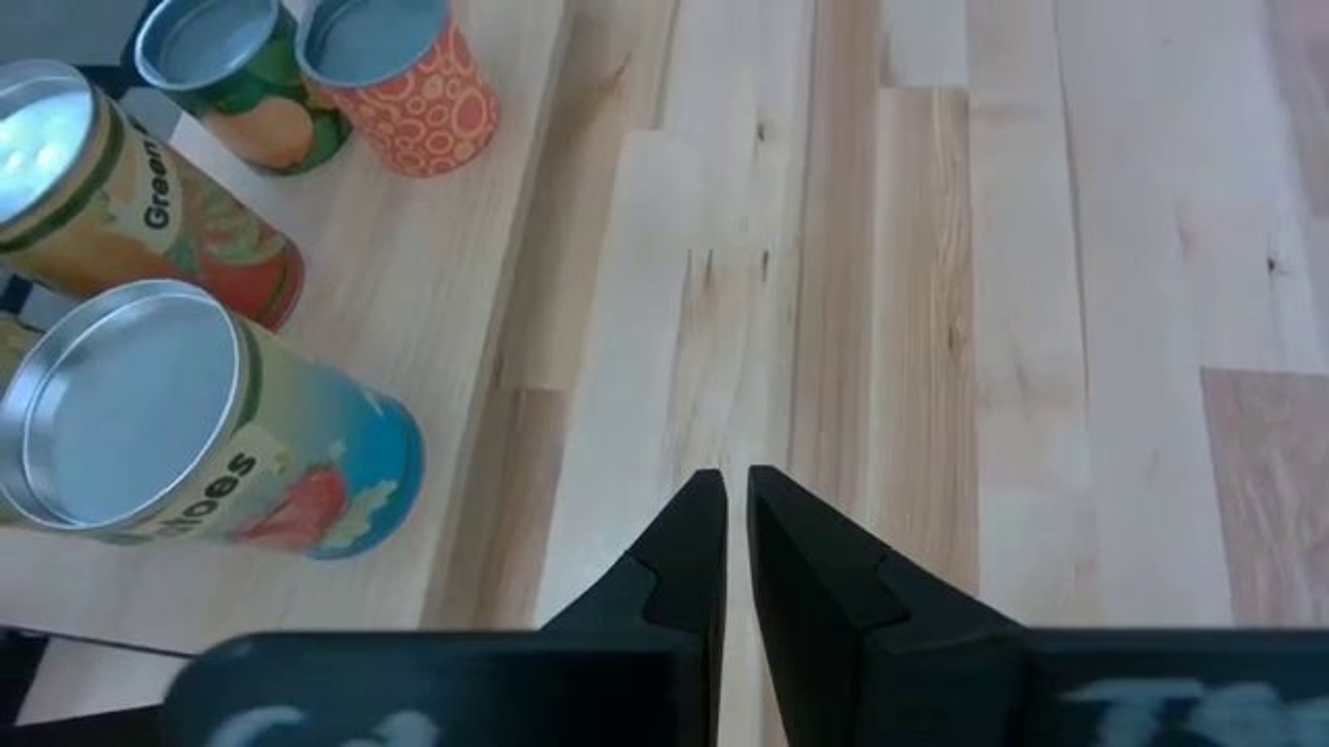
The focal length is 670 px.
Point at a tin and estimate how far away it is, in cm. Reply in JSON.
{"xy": [187, 434], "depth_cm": 17.3}
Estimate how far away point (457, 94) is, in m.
0.283
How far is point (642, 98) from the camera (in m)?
0.368
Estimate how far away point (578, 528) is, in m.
0.292
